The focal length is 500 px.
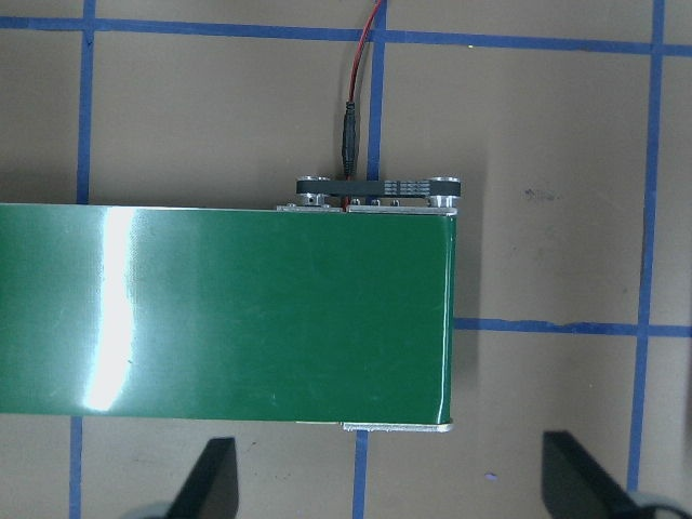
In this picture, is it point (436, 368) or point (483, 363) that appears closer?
point (436, 368)

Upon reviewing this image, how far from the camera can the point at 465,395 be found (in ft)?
1.421

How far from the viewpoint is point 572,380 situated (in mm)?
434

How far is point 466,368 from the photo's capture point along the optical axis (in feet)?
1.418

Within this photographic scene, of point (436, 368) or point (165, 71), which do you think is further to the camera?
point (165, 71)

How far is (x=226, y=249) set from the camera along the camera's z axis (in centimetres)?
35.5

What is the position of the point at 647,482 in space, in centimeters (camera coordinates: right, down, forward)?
(26.2, 19.8, 43.9)

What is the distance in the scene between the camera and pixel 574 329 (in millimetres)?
433

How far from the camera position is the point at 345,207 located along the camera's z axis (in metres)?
0.371

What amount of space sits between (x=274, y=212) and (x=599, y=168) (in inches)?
11.05

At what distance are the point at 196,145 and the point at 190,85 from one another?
5.0 cm

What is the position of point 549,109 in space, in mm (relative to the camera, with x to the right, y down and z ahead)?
(169, -127, 425)

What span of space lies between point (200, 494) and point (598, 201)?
41.3 centimetres

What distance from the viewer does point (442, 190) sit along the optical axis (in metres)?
0.356

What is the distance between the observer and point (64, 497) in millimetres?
431

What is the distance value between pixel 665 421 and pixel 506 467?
146 millimetres

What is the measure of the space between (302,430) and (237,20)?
353 millimetres

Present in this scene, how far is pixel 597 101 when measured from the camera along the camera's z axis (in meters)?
0.425

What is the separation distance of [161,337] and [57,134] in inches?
8.06

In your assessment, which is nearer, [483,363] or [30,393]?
[30,393]

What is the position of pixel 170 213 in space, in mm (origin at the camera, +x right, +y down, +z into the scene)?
(-127, -32, 353)
